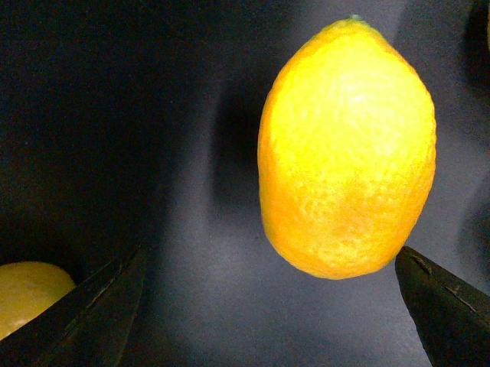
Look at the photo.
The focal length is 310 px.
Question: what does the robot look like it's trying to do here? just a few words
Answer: pick up a lemon

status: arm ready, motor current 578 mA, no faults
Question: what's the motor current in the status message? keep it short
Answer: 578 mA

Question: The lemon at pixel x=349, y=149, length end to end? Answer in centimeters.
Answer: Physically, the lemon at pixel x=349, y=149 is about 7.7 cm in length.

Question: I'm about to grab the lemon at pixel x=349, y=149. How wide is it? Answer in centimeters.
Answer: In reality, the lemon at pixel x=349, y=149 is 5.0 cm wide.

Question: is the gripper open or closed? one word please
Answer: open

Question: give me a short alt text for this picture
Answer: yellow lemon on a dark surface near gripper fingers

